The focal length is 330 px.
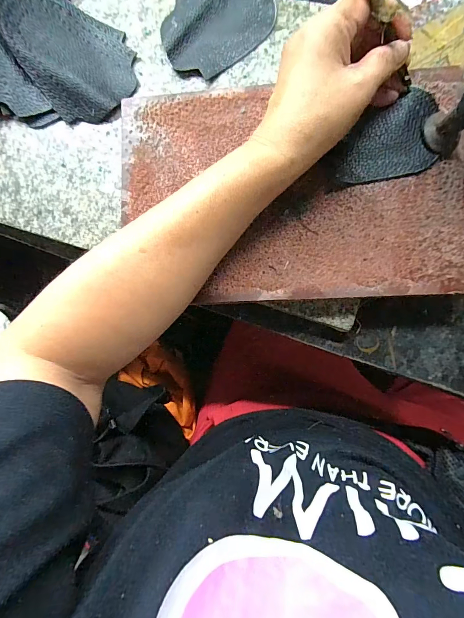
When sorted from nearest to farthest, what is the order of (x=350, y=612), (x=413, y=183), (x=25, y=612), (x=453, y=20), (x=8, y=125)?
(x=25, y=612), (x=350, y=612), (x=413, y=183), (x=453, y=20), (x=8, y=125)

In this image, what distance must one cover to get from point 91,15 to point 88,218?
199 millimetres

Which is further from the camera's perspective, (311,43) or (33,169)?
(33,169)

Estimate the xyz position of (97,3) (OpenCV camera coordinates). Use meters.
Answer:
(-0.131, -0.297, 0.317)

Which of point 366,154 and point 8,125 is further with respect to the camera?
point 8,125

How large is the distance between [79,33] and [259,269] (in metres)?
0.281

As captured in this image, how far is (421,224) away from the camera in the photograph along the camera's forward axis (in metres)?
0.258

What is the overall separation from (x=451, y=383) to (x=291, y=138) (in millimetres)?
237

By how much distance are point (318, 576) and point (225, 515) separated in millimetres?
58

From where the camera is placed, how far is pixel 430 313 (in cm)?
29.1

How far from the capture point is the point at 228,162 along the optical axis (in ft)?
0.726

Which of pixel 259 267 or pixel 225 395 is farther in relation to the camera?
pixel 225 395

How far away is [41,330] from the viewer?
0.203 meters

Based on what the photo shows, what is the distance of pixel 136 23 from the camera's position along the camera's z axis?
0.313 meters

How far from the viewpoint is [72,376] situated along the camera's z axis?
0.215 m

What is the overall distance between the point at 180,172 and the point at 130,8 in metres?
0.185

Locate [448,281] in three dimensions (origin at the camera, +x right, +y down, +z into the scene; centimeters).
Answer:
(16.4, -2.1, 25.5)

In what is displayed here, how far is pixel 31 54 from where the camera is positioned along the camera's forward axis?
288 mm

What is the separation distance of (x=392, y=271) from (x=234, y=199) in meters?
0.135

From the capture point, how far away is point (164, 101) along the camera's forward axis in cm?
28.2

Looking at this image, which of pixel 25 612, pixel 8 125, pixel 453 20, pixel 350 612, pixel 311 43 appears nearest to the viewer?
pixel 25 612

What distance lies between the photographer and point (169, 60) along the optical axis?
0.302 meters

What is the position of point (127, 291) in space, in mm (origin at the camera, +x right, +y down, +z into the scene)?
(-67, -11, 214)
